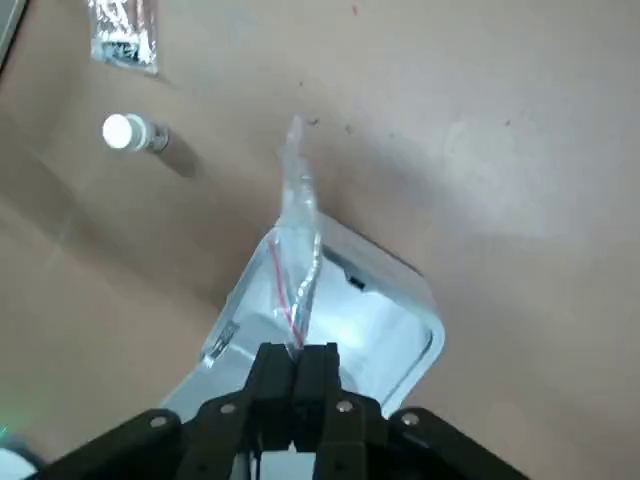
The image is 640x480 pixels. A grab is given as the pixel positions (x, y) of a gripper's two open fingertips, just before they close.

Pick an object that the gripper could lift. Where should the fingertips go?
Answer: [[137, 161], [138, 105]]

